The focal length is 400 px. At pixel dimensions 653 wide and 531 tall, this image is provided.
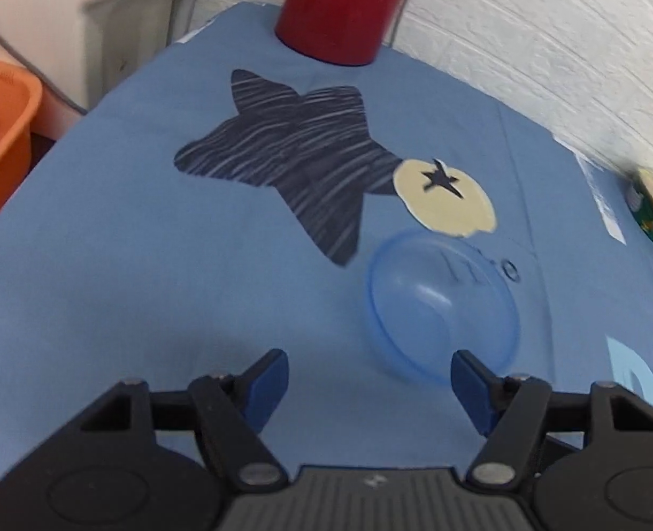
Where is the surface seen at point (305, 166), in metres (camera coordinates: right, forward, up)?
(-0.018, 0.308, 0.078)

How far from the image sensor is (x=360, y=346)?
23.6 cm

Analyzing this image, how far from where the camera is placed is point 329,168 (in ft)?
1.032

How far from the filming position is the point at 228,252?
0.244 meters

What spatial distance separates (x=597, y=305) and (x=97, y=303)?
1.381 feet

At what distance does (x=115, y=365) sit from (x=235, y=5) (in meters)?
0.484

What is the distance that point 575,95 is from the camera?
48.1 cm

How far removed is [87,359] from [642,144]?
775mm

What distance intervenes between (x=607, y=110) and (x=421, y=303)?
506 mm

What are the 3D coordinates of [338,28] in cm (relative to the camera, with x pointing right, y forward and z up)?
(0.6, 39.5, 26.7)

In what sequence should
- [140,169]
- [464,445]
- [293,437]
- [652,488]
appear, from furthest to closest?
1. [140,169]
2. [464,445]
3. [293,437]
4. [652,488]

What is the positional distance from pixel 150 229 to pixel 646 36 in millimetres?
655

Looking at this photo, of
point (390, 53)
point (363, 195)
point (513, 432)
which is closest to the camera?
point (513, 432)

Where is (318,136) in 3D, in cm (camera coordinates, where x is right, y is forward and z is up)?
(-0.9, 33.4, 11.1)

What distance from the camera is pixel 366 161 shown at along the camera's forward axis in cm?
33.5

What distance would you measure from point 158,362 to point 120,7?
43.1 cm

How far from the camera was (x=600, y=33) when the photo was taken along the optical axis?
0.391 m

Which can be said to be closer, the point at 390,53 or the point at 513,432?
the point at 513,432

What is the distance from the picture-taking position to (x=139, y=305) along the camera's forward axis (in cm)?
20.8

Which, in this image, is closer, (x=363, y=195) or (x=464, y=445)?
(x=464, y=445)

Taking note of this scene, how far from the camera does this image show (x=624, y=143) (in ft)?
1.670

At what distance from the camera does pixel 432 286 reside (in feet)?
0.911

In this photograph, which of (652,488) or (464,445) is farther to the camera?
(464,445)
